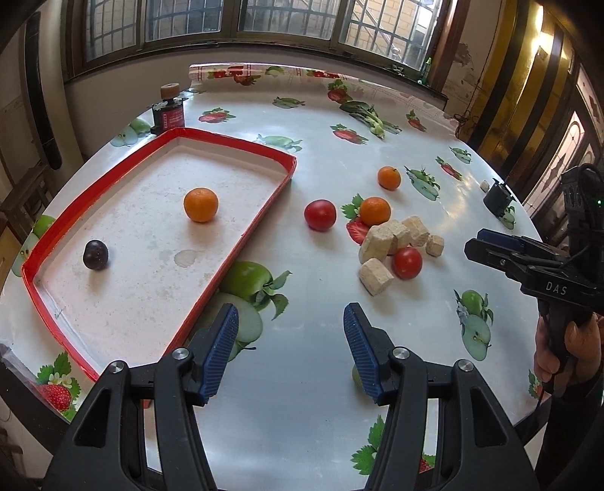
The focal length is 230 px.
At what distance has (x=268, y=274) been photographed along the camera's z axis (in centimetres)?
20.2

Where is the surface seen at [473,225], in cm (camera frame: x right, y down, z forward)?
(32.2, -4.0, 31.3)

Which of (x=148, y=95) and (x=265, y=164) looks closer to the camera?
(x=265, y=164)

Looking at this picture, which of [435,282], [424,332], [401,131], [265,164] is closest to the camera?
[424,332]

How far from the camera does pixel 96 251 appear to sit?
15.7 centimetres

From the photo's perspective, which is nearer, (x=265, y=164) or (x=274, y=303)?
(x=274, y=303)

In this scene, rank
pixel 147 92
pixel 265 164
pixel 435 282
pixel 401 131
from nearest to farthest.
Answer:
pixel 435 282 → pixel 265 164 → pixel 401 131 → pixel 147 92

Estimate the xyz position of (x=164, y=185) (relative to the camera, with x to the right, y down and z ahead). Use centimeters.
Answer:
(-15.5, -7.7, 24.9)

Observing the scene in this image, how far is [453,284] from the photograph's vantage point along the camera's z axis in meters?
0.226

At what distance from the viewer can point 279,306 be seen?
0.606 feet

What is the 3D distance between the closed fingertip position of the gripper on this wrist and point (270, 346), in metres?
0.054

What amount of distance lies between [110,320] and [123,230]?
0.100 meters

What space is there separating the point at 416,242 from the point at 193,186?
272 mm

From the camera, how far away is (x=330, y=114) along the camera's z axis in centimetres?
48.5

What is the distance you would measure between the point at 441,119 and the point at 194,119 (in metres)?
0.761

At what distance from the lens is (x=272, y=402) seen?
0.450 feet

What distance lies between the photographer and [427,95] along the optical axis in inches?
40.59

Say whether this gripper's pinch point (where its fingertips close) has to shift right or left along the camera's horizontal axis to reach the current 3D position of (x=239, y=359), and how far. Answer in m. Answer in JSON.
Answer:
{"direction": "left", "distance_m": 0.037}

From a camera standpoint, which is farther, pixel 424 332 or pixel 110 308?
pixel 424 332

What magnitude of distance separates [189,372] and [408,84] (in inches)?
62.06

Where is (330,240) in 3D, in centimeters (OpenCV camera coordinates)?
(4.2, -0.8, 23.7)

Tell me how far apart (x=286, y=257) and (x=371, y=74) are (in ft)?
4.493

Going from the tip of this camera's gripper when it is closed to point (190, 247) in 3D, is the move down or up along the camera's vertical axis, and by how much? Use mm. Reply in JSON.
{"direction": "up", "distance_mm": 35}

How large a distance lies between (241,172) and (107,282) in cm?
20.5

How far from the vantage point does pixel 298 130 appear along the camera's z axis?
15.43 inches

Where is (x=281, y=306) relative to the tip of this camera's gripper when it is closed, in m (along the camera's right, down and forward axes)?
(-0.007, 0.013, 0.055)

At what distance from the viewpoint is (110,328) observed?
14.1cm
